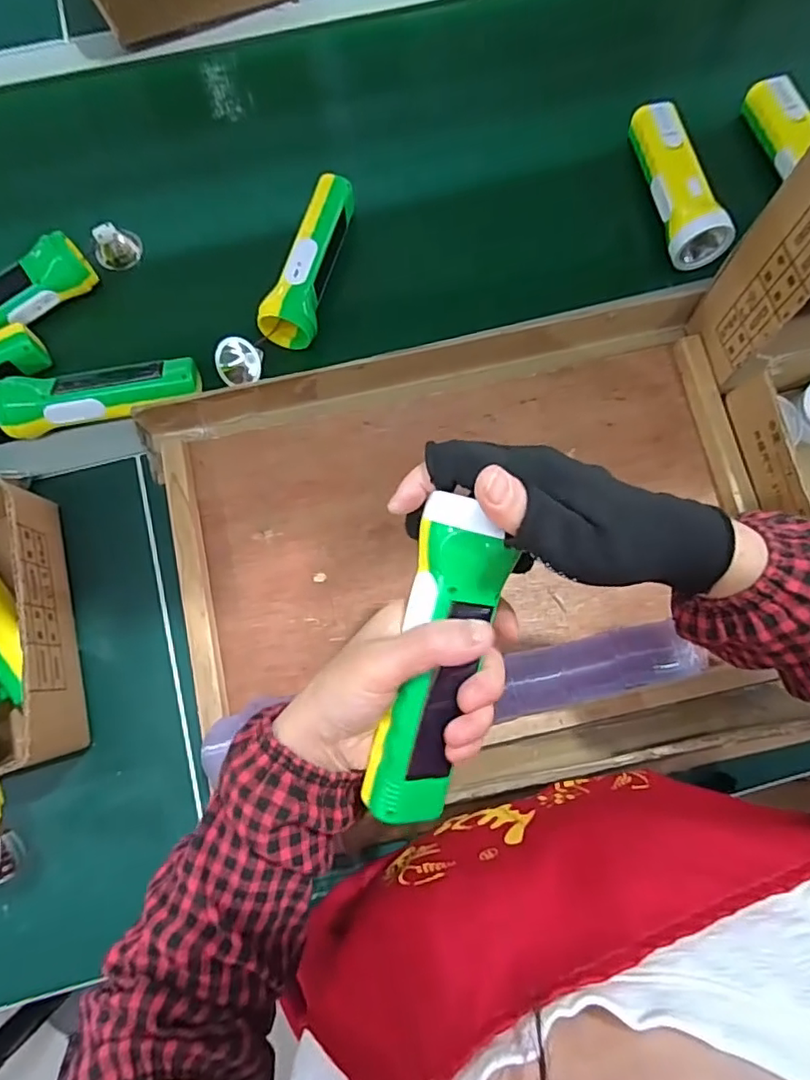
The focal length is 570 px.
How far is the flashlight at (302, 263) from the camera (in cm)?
53.6
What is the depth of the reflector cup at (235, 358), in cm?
52.2
